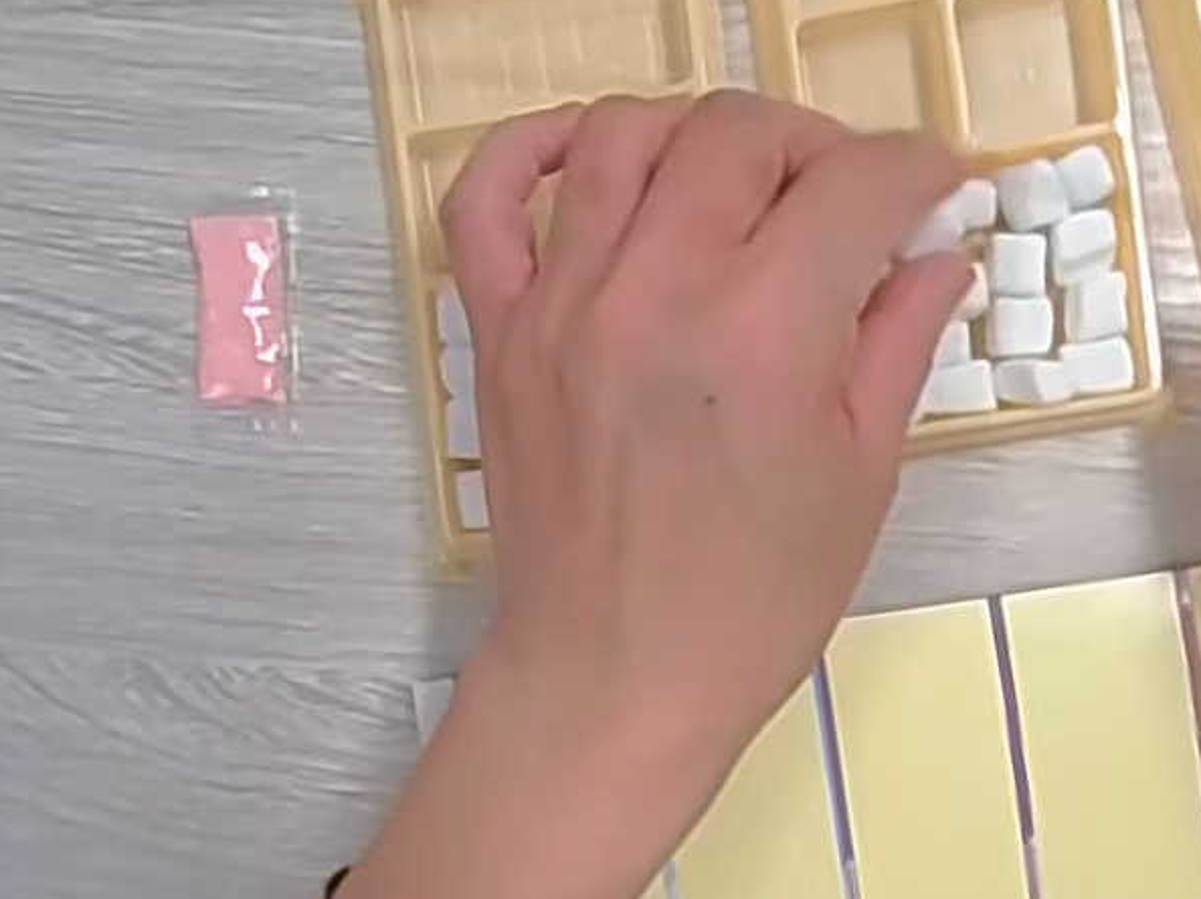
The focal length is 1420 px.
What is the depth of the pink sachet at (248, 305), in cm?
32.3
